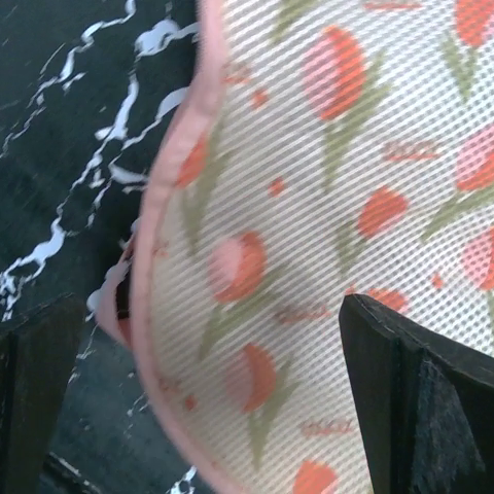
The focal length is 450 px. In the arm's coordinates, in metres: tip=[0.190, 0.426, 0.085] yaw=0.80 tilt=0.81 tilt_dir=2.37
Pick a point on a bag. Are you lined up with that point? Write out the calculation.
Bag: pixel (374, 175)
Going straight down, the gripper lands at: (212, 291)
Offset right in the image ~ 0.059 m
Offset up in the image ~ 0.044 m
Image right, in the arm's axes = (cos(yaw), sin(yaw)) = (cos(0.80), sin(0.80)) = (0.697, 0.717)
Image up, in the arm's axes = (-sin(yaw), cos(yaw)) = (-0.717, 0.697)
Move = offset right * image right + offset up * image up = 0.059 * (0.697, 0.717) + 0.044 * (-0.717, 0.697) = (0.010, 0.073) m
New position = tip + move = (0.190, 0.426) + (0.010, 0.073) = (0.200, 0.499) m
Distance to move = sqrt(0.010**2 + 0.073**2) = 0.074 m
Lined up (within 0.02 m)? 0.074 >= 0.02, so no
